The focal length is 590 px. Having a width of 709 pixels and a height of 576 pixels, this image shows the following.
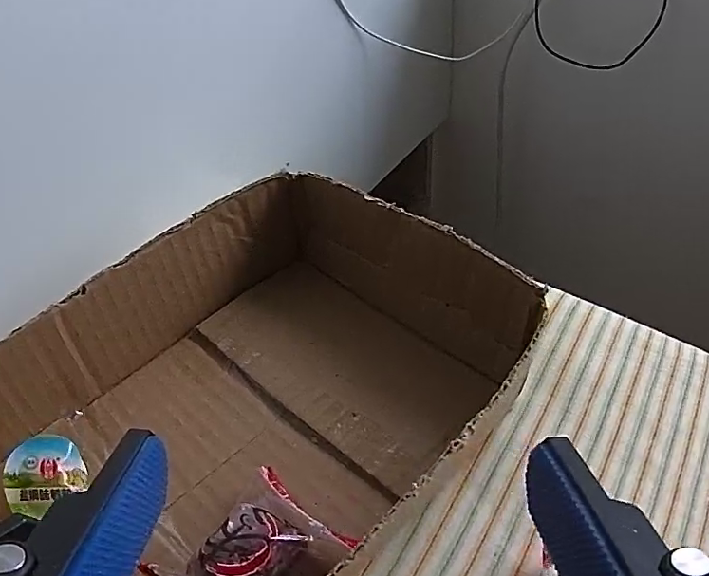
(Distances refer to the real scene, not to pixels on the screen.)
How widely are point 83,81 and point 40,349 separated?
14.6 centimetres

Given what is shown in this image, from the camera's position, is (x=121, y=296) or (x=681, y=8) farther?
(x=681, y=8)

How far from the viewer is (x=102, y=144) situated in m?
0.308

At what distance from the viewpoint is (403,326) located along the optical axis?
11.98 inches

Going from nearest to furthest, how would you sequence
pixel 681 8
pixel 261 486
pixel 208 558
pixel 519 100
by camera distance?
pixel 208 558 → pixel 261 486 → pixel 681 8 → pixel 519 100

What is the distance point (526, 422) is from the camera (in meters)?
0.263

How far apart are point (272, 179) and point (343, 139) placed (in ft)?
0.819

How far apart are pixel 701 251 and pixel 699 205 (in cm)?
6.3

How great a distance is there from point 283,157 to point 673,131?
42.8 cm

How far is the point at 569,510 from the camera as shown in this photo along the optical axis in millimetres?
91

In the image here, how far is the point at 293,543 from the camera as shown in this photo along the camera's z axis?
19.4 centimetres

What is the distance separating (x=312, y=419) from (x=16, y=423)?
0.474 feet

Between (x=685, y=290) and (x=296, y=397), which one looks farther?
(x=685, y=290)

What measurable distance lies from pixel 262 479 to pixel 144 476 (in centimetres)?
14.8

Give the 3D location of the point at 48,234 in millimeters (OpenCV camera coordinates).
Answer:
(-171, -30, 296)

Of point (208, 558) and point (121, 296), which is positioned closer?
point (208, 558)

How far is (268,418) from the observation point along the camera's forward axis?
0.880 feet

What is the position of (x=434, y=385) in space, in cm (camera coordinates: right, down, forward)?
(3.8, 4.7, 27.7)

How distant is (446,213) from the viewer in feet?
2.716

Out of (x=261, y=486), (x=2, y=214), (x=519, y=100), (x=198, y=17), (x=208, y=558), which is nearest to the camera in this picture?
(x=208, y=558)

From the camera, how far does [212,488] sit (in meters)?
0.241

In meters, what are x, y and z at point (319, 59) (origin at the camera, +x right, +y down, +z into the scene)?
(-0.029, -0.191, 0.461)

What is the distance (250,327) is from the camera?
1.005 ft
